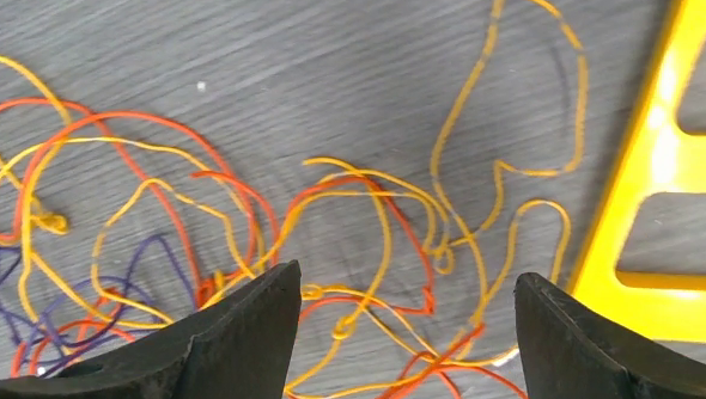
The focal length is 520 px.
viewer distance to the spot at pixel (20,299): 26.7 cm
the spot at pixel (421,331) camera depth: 21.1 cm
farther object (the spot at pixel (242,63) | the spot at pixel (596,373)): The spot at pixel (242,63)
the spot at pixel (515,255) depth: 19.3 cm
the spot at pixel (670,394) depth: 5.7 cm
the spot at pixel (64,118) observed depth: 23.5 cm
